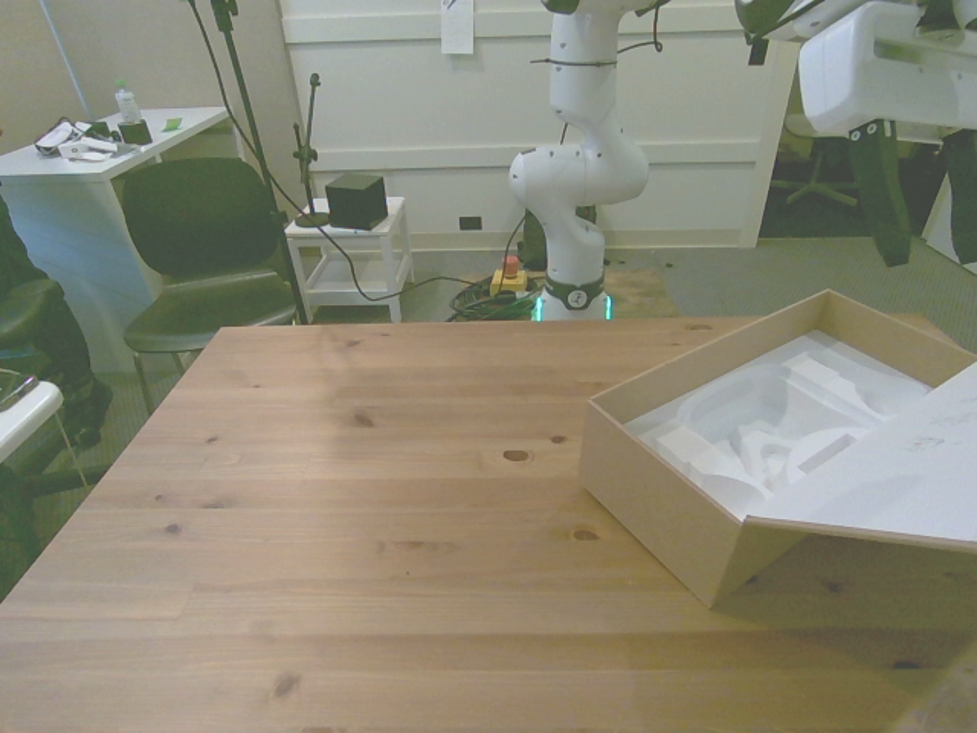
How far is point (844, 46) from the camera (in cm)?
40.2
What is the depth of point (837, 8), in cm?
41.6
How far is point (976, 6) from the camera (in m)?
0.427
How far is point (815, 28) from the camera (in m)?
0.435
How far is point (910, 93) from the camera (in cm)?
42.1
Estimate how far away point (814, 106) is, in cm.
42.3
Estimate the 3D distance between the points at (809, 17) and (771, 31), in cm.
11.1
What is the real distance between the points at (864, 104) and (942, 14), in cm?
10.0
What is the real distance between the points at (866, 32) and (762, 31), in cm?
16.4
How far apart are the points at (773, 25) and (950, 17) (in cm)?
14.0
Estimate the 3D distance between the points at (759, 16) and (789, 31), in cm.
3.0
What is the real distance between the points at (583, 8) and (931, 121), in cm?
55.7
